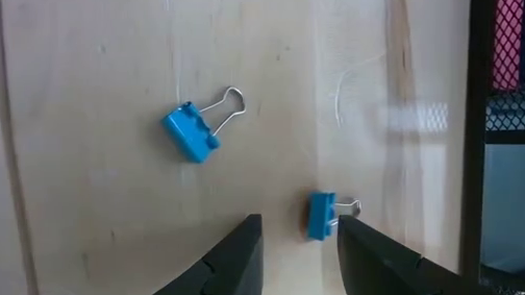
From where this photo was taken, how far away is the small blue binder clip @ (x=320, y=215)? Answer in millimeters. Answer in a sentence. The z-distance from the camera to the small blue binder clip @ (x=320, y=215) is 113 millimeters.
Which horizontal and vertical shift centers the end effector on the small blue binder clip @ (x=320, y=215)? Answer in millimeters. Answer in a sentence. The in-plane displacement between the gripper axis and the small blue binder clip @ (x=320, y=215) amounts to 4 millimeters right and 2 millimeters up.
